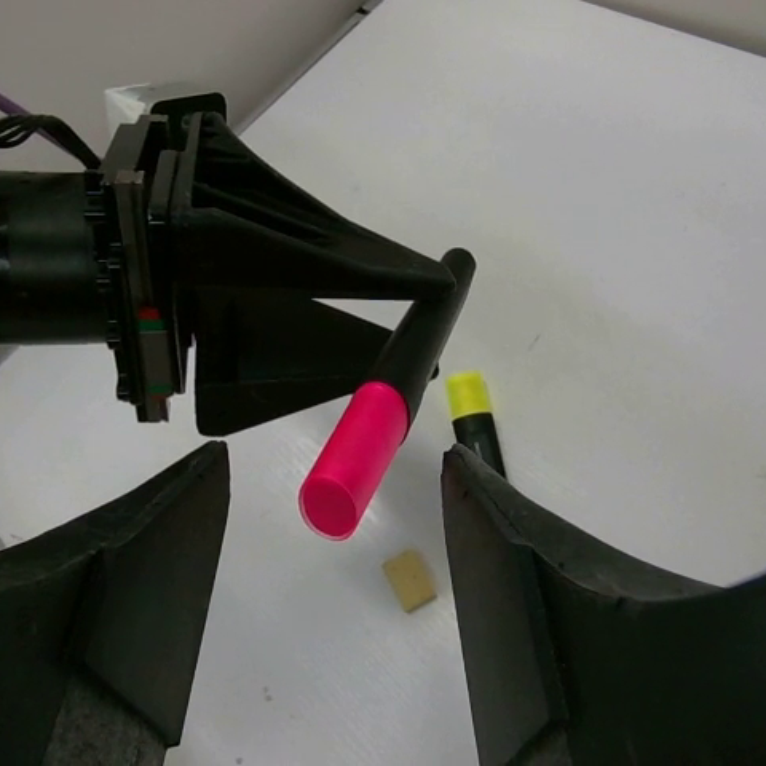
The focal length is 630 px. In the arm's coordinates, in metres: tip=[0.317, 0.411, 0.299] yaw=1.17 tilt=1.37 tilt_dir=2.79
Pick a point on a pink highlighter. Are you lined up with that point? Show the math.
Pink highlighter: at (355, 458)
Where the gripper would land, going straight down: (332, 458)
Gap right in the picture ≈ 0.006 m
Gap up in the picture ≈ -0.002 m
Picture right, in the arm's axes = (cos(yaw), sin(yaw)) = (cos(1.17), sin(1.17)) = (0.390, 0.921)
Picture up, in the arm's axes = (-sin(yaw), cos(yaw)) = (-0.921, 0.390)
Move = gap right · picture right + gap up · picture up = 0.006 · (0.390, 0.921) + (-0.002) · (-0.921, 0.390) = (0.004, 0.005) m
Target = tip + move = (0.317, 0.411) + (0.004, 0.005) = (0.321, 0.416) m
Length of the move = √(0.004² + 0.005²) = 0.006 m
Lined up (within 0.02 m)? 0.006 < 0.02, so yes
